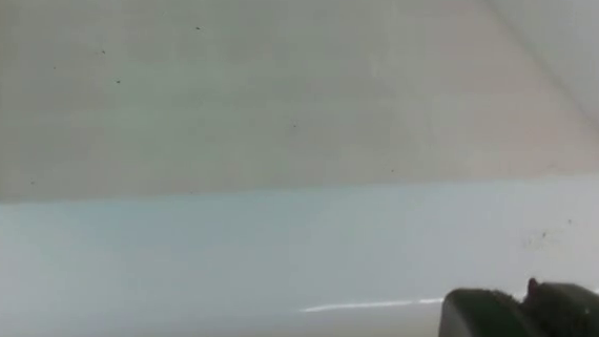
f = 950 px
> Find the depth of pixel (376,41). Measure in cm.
Depth: 48 centimeters.
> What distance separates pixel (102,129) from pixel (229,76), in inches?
Somewhere around 3 inches.
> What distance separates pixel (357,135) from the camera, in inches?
Looks like 16 inches.
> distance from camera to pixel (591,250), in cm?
Pixel (591,250) sits about 15 centimeters away.
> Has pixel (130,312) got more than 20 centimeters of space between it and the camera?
no
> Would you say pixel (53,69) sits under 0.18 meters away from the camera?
no
